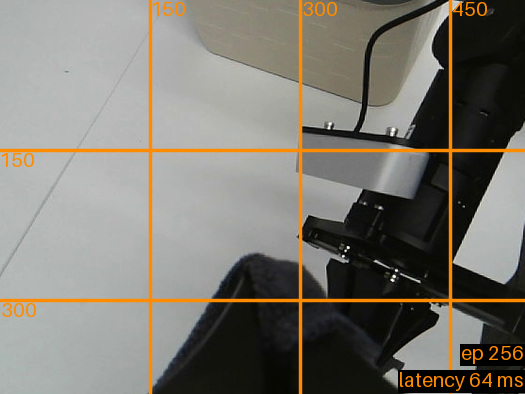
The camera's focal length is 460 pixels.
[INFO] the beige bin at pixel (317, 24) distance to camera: 0.52 m.
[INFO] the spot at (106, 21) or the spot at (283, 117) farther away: The spot at (106, 21).
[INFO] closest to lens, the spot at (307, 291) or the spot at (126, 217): The spot at (307, 291).
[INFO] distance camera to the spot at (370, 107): 0.63 m.
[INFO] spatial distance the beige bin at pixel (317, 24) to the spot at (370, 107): 0.15 m.
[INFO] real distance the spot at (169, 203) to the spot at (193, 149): 0.08 m.
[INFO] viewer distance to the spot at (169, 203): 0.62 m.
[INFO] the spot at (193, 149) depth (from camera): 0.64 m.
